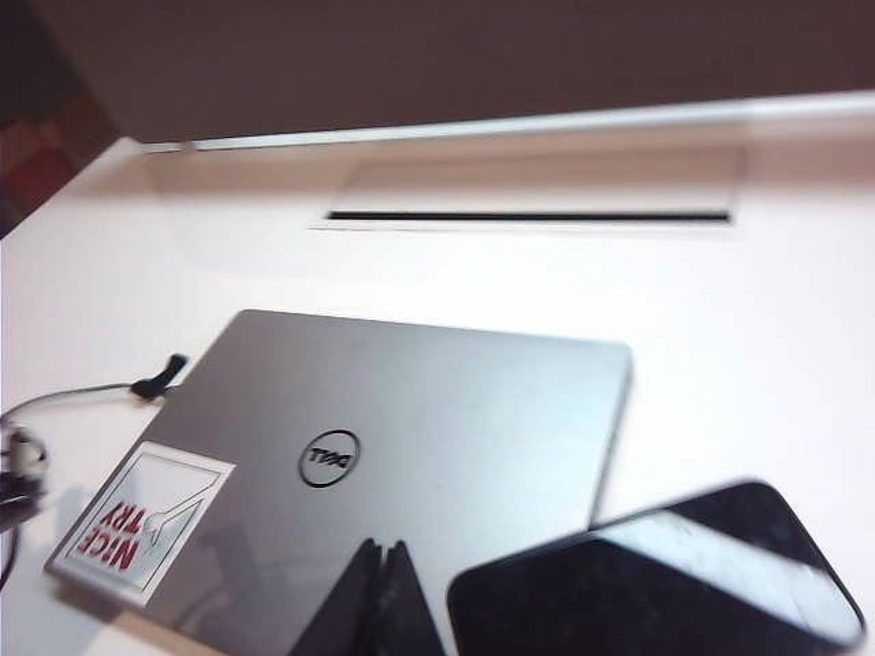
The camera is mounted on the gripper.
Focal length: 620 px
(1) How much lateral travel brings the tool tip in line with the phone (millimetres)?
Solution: 98 mm right
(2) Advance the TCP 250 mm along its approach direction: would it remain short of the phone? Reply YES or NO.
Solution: NO
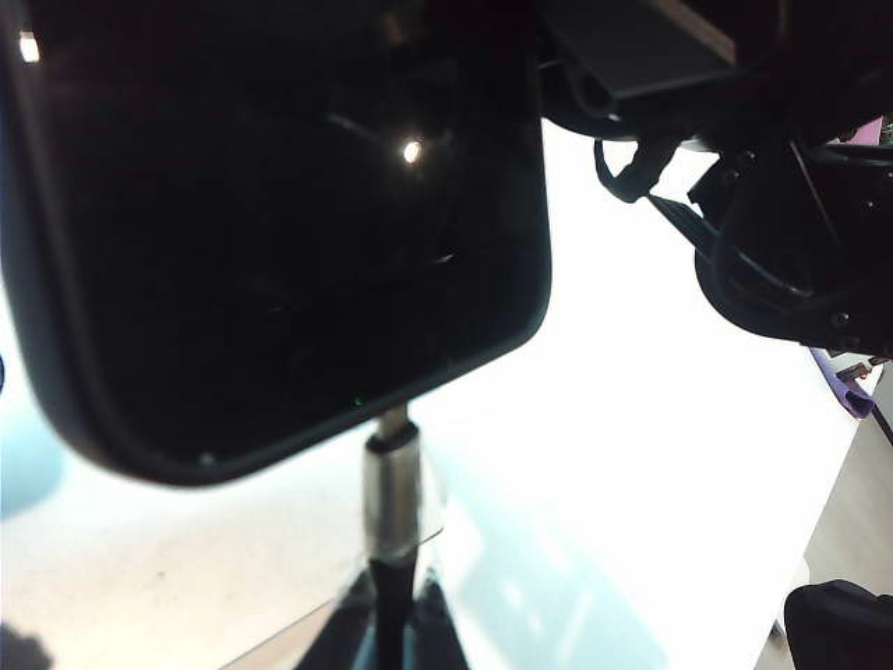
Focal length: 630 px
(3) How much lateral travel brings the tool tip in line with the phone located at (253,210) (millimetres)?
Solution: 12 mm left
